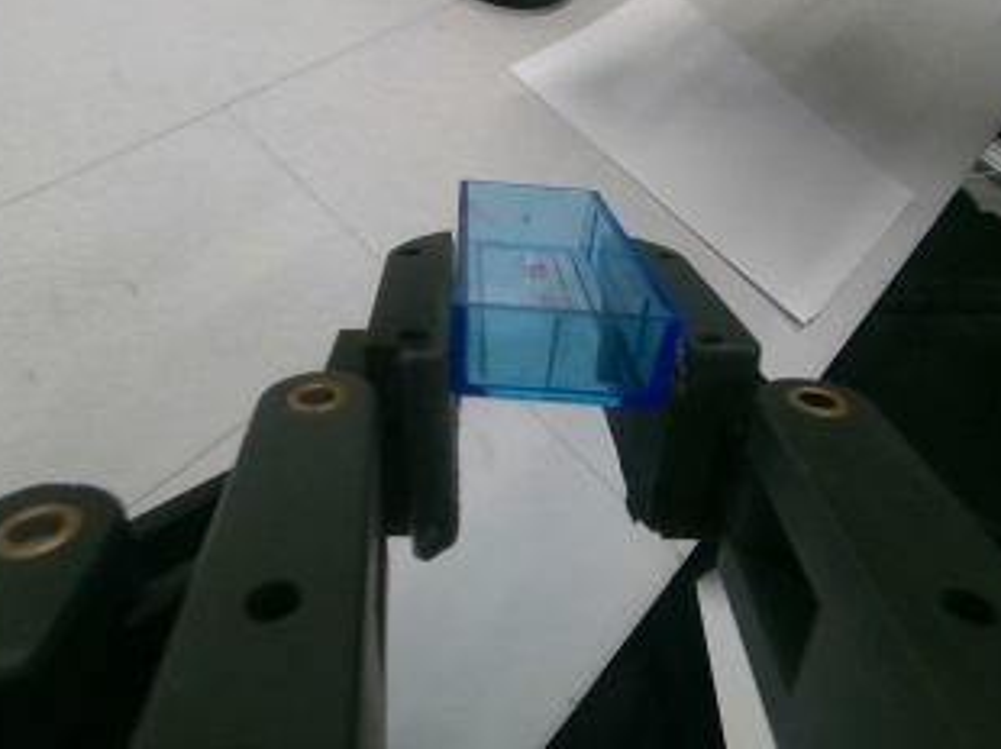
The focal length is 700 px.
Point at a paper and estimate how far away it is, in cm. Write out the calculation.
Pixel: (650, 79)
Endpoints: (589, 28), (859, 259)
Span in the image = √((859 − 589)² + (259 − 28)²) = 355 px
Actual span ≈ 14.5 cm
Depth = focal length × actual span / span in the image = 700 × 14.5 / 355 = 28.6 cm
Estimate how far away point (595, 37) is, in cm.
29.3
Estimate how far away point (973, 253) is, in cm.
32.3
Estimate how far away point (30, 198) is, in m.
0.19
